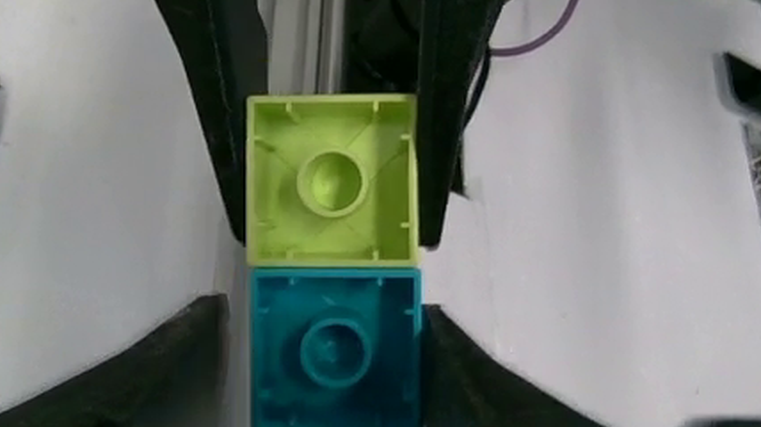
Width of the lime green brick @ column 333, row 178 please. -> around 32 millimeters
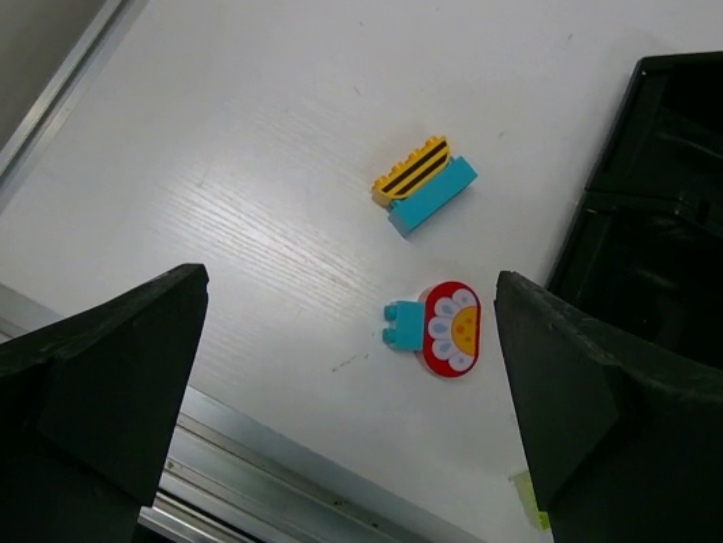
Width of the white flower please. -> around 32 millimeters
